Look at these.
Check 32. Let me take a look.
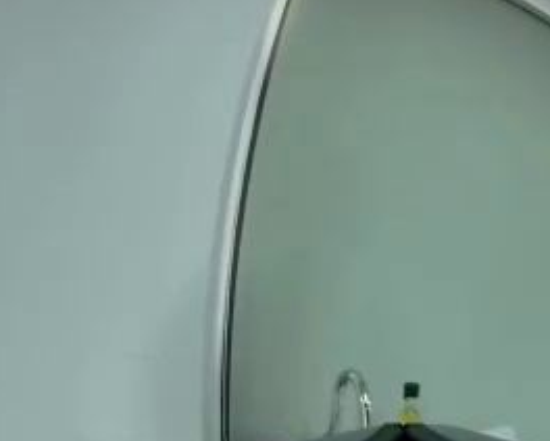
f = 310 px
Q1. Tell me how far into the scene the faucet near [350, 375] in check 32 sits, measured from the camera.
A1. ~48.9 cm.

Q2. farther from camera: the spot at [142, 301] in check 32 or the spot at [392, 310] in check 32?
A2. The spot at [392, 310] in check 32.

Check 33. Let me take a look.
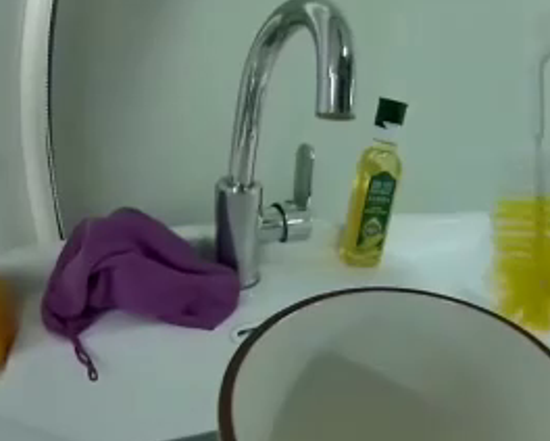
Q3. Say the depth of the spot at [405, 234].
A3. ~45.9 cm.

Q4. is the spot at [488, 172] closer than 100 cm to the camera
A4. Yes.

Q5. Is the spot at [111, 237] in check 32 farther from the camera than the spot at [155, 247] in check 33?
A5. Yes.

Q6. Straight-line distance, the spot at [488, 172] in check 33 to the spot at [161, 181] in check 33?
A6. ~74.2 cm.

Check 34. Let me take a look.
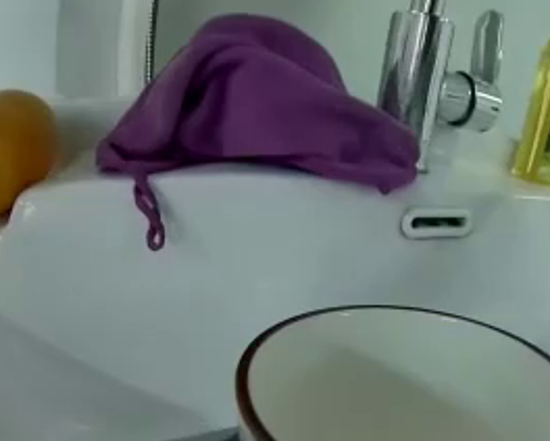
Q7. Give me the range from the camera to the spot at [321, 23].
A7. ~36.9 cm.

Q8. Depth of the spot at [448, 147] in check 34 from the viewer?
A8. ~24.8 cm.

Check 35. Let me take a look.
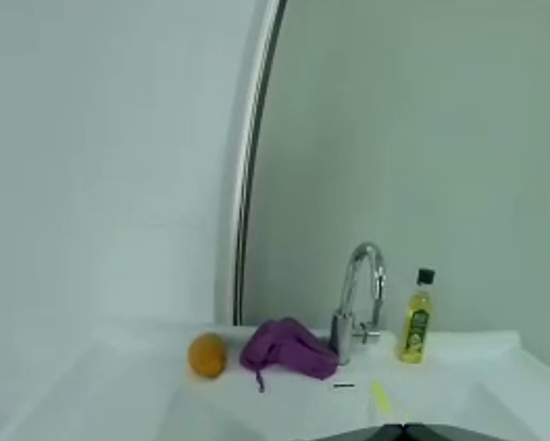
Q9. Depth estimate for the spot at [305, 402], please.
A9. ~53.4 cm.

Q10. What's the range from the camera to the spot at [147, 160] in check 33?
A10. ~47.6 cm.

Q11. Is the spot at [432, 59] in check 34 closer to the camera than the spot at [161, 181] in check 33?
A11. Yes.

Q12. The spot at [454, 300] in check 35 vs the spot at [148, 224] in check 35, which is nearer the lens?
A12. The spot at [148, 224] in check 35.

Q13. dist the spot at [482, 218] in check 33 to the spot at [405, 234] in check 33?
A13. ~22.3 cm.

